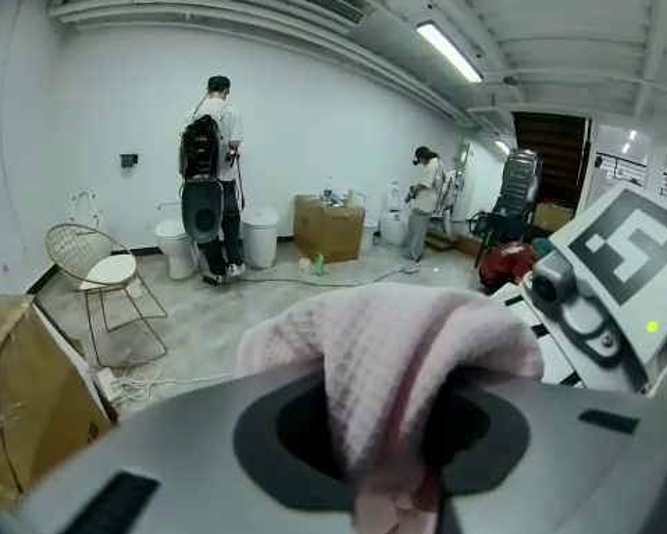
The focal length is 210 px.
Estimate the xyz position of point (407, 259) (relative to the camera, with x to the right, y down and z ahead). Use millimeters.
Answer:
(1018, -101, 2761)

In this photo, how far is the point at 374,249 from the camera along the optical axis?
9.856ft

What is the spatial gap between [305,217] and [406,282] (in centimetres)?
140.7

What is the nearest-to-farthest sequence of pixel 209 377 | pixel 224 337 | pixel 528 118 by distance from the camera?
1. pixel 209 377
2. pixel 224 337
3. pixel 528 118

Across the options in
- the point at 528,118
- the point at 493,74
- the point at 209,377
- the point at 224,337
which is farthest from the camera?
the point at 528,118

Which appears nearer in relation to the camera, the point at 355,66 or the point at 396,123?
the point at 355,66

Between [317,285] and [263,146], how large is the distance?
68.74 inches

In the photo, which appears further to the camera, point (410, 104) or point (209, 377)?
point (410, 104)

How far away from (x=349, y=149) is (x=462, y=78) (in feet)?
6.919

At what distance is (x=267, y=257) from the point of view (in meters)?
2.117

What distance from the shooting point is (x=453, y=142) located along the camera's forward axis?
3.651 metres

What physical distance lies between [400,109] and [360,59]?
1232mm

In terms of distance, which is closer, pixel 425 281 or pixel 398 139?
pixel 425 281

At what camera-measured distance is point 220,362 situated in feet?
3.615

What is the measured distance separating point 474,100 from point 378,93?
1814 mm

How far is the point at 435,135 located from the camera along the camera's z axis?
3340 millimetres

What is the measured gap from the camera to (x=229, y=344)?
4.040 feet

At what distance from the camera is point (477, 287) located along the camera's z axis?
6.911 ft

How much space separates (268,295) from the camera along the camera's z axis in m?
1.743

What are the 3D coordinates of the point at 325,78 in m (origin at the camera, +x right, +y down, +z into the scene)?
(-0.210, -2.396, 2.147)

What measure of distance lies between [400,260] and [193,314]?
7.587 ft

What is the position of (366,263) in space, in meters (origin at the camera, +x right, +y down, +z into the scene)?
(0.388, -0.040, 2.498)

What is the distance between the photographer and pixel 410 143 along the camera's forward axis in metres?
3.172
